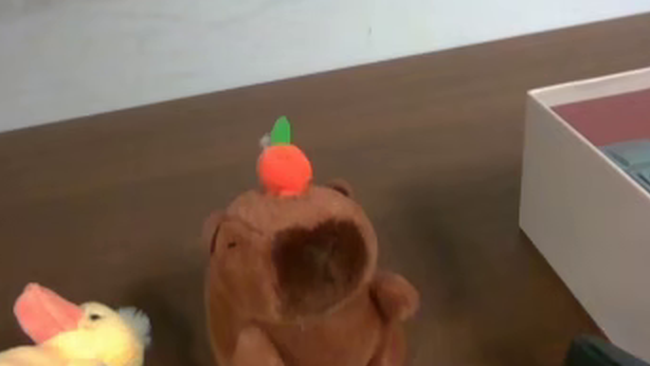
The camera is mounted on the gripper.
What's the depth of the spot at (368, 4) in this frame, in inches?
23.8 inches
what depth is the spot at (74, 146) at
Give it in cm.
55.2 centimetres
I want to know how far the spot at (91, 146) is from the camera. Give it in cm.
54.9 centimetres
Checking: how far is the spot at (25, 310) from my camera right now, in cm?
28.8 centimetres
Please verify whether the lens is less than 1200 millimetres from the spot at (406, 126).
yes
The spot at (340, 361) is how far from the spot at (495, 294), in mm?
112 millimetres
